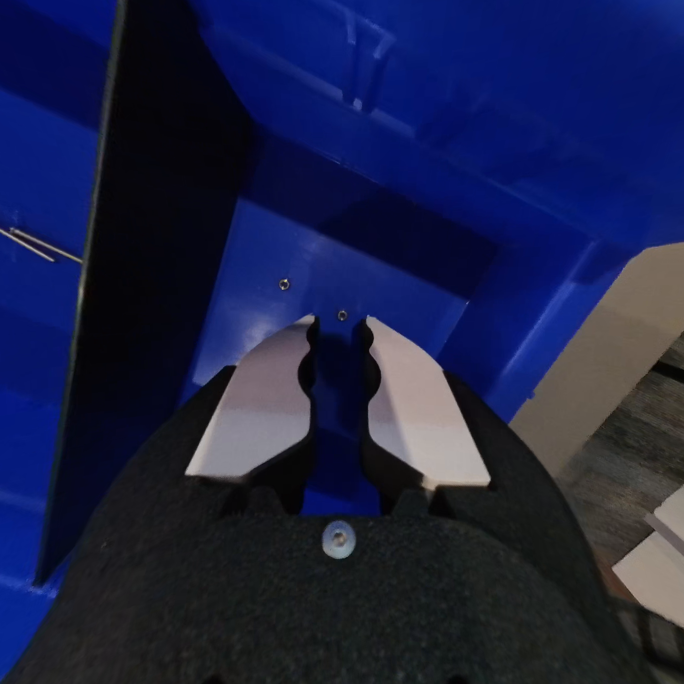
Input: which is deeper the point at column 189, row 64 or the point at column 105, row 430
Output: the point at column 105, row 430
Input: When you look at this picture and think about how far things are from the camera, which would you say is nearer, the point at column 194, row 302 or the point at column 112, row 245?
Output: the point at column 112, row 245
Input: If you stretched a string from the point at column 487, row 270 straight to the point at column 112, row 245, how long would it be? No need to be exact.
Output: roughly 15 centimeters
Input: Let me know the depth of the point at column 343, row 272. No need to be exact.
Output: roughly 15 centimeters
Input: What's the z-distance of the point at column 487, row 270 from the camera? No need to be exact.
Output: roughly 14 centimeters
Input: What's the depth of the point at column 647, row 292 in this frame? No need to be exact.
Output: roughly 15 centimeters
